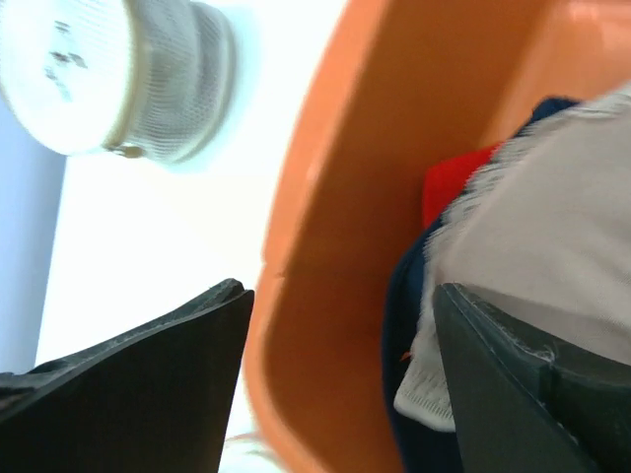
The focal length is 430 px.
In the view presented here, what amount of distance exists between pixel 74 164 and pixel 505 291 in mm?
597

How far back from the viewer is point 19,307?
2.093ft

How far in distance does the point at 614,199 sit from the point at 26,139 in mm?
684

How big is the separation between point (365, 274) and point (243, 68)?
0.821 ft

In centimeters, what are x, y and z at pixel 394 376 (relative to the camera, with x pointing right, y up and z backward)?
(3.6, -6.4, -19.3)

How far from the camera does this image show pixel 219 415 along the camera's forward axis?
0.120m

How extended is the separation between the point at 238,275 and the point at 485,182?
0.262 metres

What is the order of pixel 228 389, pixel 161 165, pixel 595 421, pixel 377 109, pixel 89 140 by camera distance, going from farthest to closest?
pixel 161 165 → pixel 89 140 → pixel 377 109 → pixel 228 389 → pixel 595 421

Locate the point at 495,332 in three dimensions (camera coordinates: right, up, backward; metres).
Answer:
(0.040, -0.021, -0.092)

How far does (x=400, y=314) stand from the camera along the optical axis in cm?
20.3

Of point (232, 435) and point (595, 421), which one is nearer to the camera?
point (595, 421)

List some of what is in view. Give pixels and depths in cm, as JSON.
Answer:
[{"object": "beige padded garment", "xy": [615, 227], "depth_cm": 12.2}]

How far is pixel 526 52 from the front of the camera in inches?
8.38

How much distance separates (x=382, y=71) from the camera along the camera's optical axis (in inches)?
6.84

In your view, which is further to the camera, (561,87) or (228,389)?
(561,87)

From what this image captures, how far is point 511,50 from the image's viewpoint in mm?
209

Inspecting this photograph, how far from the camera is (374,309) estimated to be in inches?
8.92

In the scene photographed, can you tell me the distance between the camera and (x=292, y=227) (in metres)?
0.185
